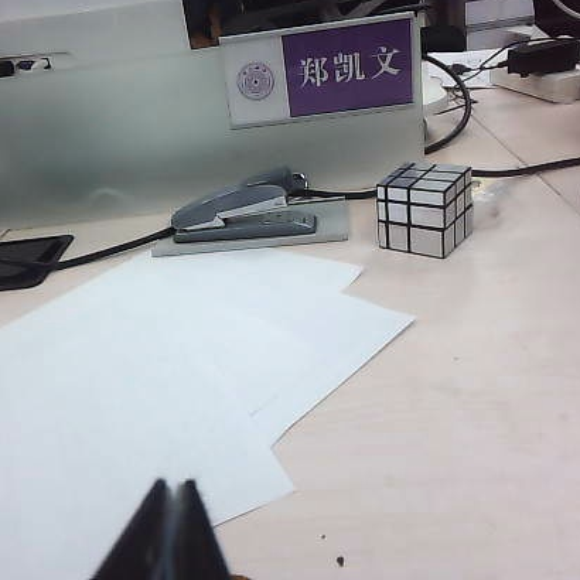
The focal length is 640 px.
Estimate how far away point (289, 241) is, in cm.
58.6
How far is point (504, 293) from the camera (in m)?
0.45
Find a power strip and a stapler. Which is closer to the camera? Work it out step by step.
Power strip: at (569, 85), depth ≈ 83.9 cm
Stapler: at (251, 208), depth ≈ 59.5 cm
Compare the depths: 59.5 < 83.9
Answer: stapler
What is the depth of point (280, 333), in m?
0.45
